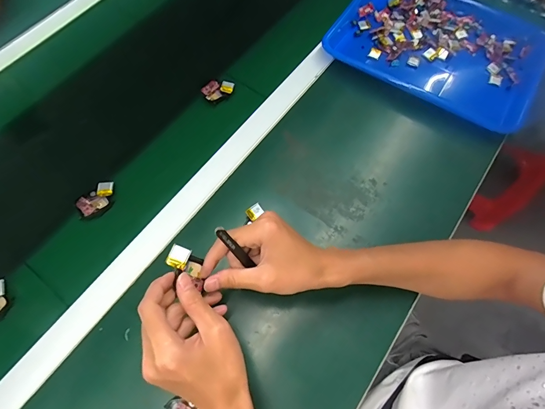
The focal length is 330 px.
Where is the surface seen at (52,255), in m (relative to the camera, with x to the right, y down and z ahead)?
(-0.290, 0.067, 0.439)

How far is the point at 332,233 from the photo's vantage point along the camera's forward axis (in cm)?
45.1

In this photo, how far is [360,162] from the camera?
0.493m

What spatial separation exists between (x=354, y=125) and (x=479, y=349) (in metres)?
0.972

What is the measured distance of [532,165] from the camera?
0.942 m

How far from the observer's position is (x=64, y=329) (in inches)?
15.83

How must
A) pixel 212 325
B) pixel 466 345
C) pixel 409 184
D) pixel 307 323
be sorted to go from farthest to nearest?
1. pixel 466 345
2. pixel 409 184
3. pixel 307 323
4. pixel 212 325

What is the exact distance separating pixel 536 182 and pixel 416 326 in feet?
2.263

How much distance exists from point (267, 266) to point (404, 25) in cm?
52.1

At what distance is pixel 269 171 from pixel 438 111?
0.294 meters

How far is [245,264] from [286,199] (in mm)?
139

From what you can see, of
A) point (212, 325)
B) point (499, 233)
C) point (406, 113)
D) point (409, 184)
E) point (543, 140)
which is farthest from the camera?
point (499, 233)

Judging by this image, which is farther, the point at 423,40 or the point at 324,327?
the point at 423,40

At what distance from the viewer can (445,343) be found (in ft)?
3.617

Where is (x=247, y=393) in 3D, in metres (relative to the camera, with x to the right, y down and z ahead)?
(-0.023, 0.173, 0.304)

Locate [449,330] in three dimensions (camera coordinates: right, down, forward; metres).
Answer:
(0.590, 0.419, 1.107)

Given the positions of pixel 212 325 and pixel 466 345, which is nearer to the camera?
pixel 212 325

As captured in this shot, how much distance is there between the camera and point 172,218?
1.507ft

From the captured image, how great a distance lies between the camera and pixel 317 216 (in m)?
0.461

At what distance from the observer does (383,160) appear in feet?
1.633

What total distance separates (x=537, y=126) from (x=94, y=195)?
949mm

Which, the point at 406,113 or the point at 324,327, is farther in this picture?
the point at 406,113

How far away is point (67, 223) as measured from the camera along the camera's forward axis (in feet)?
1.487
